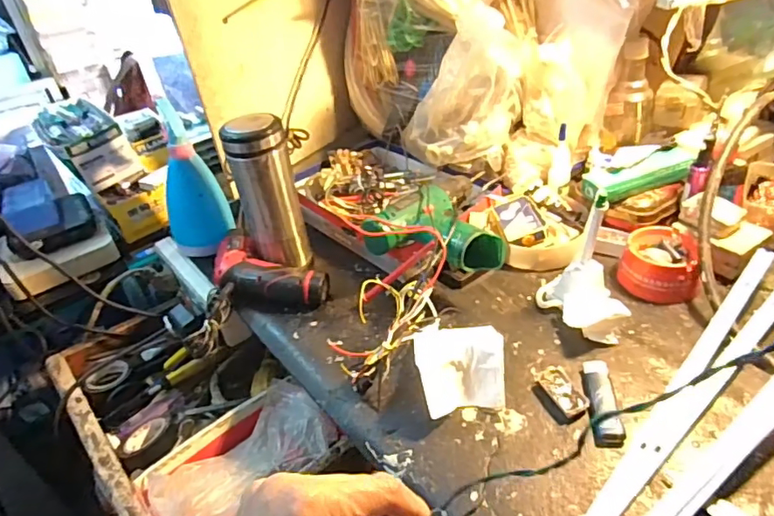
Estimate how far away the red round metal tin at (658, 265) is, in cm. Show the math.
Edges: (616, 268), (699, 268)
Actual size ≈ 9.5 cm
Size in pixels = 699 − 616 = 83 px
Focal length ≈ 540 px
Depth = focal length × actual size / size in pixels = 540 × 9.5 / 83 = 61.8 cm
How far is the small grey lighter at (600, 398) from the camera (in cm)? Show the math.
Edges: (594, 360), (612, 448)
Actual size ≈ 8.2 cm
Size in pixels = √((612 − 594)² + (448 − 360)²) = 90 px
Depth = focal length × actual size / size in pixels = 540 × 8.2 / 90 = 49.2 cm
